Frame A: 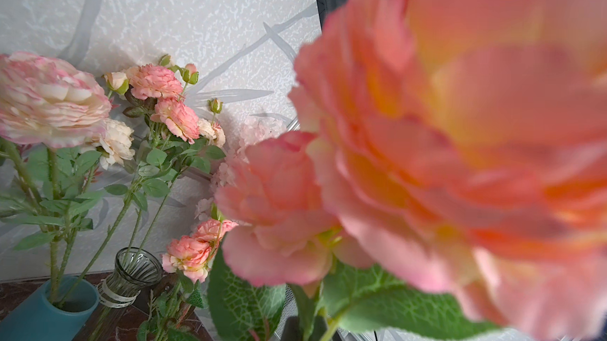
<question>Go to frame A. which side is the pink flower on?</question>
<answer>left</answer>
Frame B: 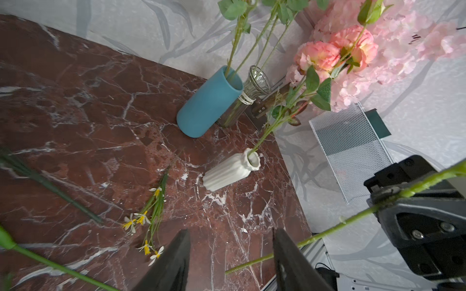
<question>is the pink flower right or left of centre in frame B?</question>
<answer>right</answer>
